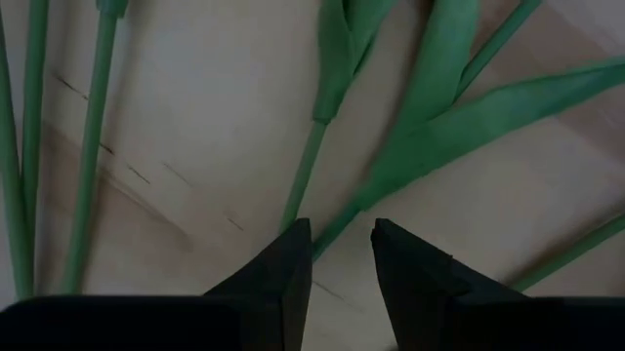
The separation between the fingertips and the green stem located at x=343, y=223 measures 0.003 m.
